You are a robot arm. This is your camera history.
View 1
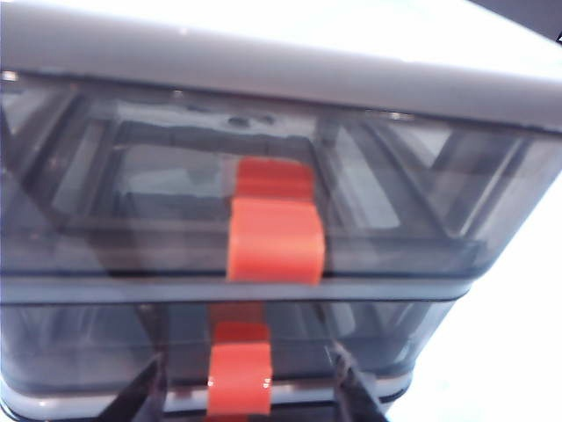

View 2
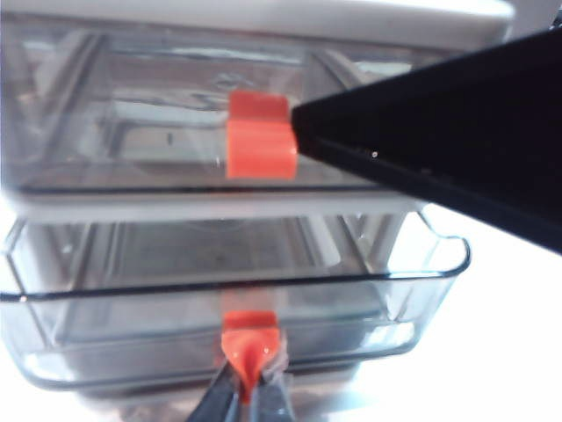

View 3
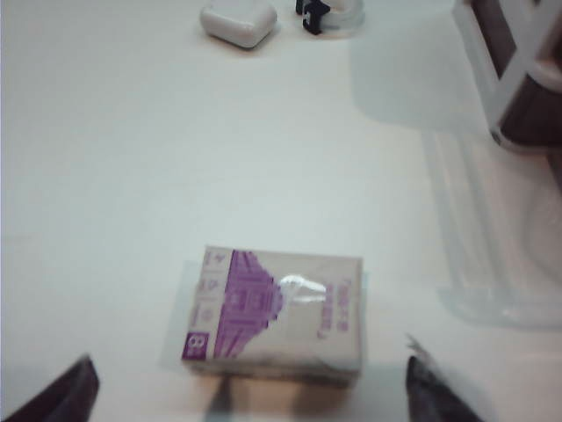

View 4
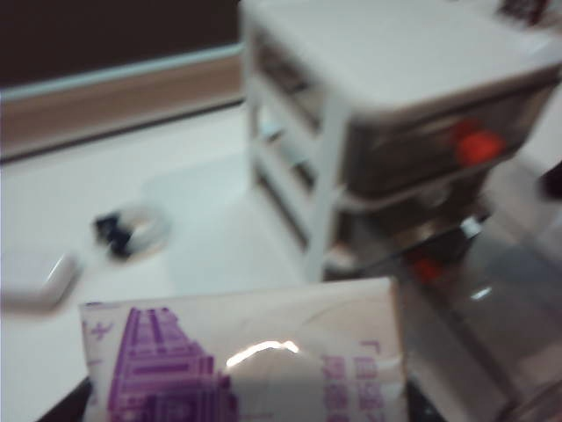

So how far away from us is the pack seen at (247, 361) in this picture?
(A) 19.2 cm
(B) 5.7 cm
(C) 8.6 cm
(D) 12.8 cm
(C) 8.6 cm

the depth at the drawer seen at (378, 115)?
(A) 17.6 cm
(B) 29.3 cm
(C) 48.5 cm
(A) 17.6 cm

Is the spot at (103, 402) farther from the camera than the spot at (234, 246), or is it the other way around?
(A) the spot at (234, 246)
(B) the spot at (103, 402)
(A) the spot at (234, 246)

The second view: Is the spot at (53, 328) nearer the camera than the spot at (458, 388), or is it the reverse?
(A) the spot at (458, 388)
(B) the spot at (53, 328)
(B) the spot at (53, 328)

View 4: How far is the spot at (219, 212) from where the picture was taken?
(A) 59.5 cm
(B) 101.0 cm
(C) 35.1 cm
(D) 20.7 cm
(C) 35.1 cm

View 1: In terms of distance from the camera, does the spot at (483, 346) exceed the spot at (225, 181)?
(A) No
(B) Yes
(B) Yes

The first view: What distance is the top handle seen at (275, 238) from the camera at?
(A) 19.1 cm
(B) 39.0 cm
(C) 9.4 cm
(C) 9.4 cm

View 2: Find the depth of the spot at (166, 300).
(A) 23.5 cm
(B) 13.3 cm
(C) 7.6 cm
(B) 13.3 cm

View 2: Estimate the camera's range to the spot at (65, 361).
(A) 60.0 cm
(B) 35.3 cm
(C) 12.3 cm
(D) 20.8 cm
(C) 12.3 cm

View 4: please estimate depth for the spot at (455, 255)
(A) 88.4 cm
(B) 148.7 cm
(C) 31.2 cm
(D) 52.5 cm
(C) 31.2 cm

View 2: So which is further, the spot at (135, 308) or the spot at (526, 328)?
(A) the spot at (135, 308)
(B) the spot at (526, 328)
(B) the spot at (526, 328)

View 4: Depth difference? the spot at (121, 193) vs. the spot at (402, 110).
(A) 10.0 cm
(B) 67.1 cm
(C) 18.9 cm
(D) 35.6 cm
(C) 18.9 cm

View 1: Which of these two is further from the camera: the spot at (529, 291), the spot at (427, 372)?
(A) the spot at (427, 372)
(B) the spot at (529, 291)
(B) the spot at (529, 291)

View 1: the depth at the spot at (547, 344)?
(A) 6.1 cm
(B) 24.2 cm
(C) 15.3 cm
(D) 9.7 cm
(B) 24.2 cm

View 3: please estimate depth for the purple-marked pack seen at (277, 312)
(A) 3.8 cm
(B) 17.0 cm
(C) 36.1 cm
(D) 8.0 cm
(B) 17.0 cm

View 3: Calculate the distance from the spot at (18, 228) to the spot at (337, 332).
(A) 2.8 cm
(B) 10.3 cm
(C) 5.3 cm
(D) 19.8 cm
(D) 19.8 cm

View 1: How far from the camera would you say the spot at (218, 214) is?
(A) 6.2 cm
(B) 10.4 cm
(B) 10.4 cm

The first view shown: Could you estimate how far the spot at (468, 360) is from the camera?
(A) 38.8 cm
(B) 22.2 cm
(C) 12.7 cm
(B) 22.2 cm

